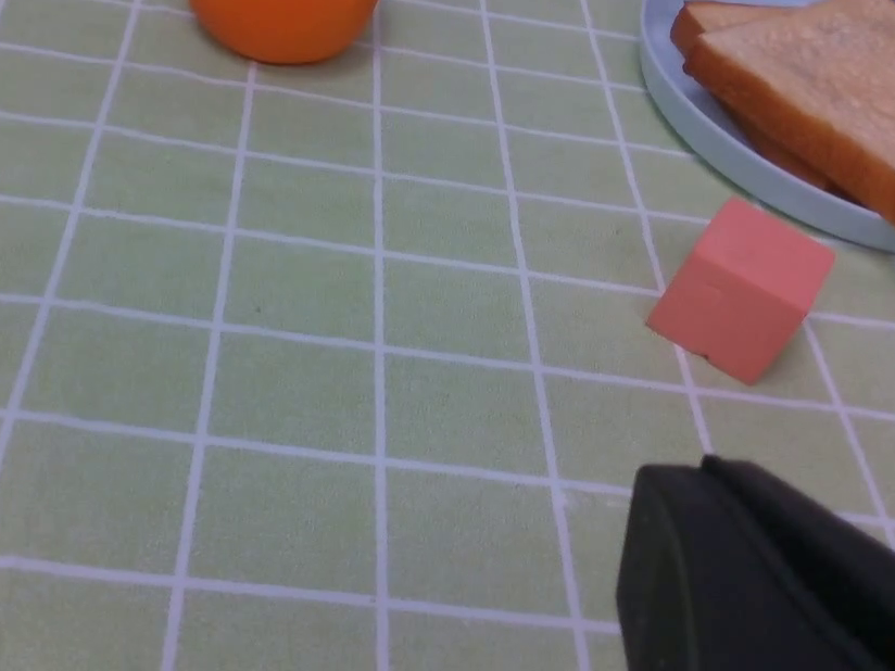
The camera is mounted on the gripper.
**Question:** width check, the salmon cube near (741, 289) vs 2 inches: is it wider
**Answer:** No

